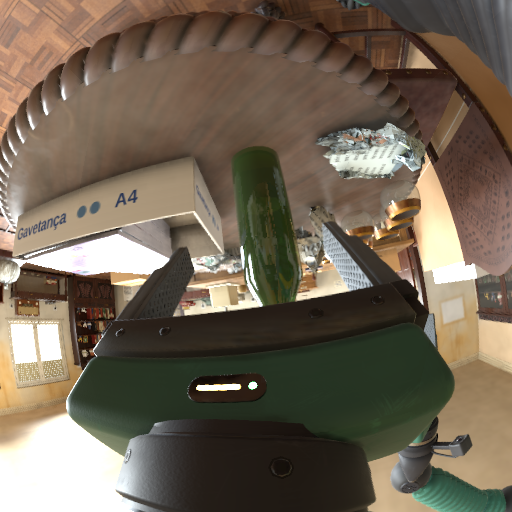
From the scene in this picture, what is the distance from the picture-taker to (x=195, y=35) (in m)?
0.121

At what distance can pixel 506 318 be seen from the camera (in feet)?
4.690

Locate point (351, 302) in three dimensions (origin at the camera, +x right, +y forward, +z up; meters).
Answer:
(0.030, 0.068, -0.015)

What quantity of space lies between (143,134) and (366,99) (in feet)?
0.877

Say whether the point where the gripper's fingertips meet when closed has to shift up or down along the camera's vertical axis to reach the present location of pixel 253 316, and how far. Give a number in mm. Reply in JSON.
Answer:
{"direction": "down", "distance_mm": 26}

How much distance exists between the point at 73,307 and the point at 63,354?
1.067m

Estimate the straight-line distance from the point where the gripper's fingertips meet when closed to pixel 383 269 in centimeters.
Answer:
10.8

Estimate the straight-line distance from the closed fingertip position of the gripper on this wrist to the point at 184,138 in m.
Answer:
0.175

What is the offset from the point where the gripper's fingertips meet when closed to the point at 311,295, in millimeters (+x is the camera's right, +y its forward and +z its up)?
(868, 3305, -624)

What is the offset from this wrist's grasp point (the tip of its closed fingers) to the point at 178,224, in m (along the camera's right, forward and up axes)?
(-0.177, 0.318, 0.065)

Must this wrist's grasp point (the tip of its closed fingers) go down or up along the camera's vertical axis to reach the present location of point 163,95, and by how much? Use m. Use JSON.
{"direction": "up", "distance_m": 0.153}

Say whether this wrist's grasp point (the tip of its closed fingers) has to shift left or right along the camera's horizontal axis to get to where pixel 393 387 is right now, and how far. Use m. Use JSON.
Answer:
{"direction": "right", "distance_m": 0.030}

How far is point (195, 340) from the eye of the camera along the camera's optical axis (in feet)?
0.216

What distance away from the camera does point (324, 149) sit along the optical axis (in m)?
0.307

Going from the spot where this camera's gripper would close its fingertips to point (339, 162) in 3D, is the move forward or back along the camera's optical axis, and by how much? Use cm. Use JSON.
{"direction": "forward", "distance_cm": 10.2}

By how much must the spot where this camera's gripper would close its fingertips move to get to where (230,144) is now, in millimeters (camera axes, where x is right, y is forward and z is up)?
(-33, 90, 139)

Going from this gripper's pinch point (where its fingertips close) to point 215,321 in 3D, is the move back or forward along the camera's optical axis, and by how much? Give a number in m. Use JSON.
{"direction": "back", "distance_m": 0.113}

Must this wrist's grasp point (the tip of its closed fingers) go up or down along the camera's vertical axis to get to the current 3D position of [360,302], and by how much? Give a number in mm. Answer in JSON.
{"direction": "down", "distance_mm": 21}

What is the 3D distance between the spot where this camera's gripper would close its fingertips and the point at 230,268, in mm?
995

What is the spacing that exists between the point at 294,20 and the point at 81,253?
103.2cm
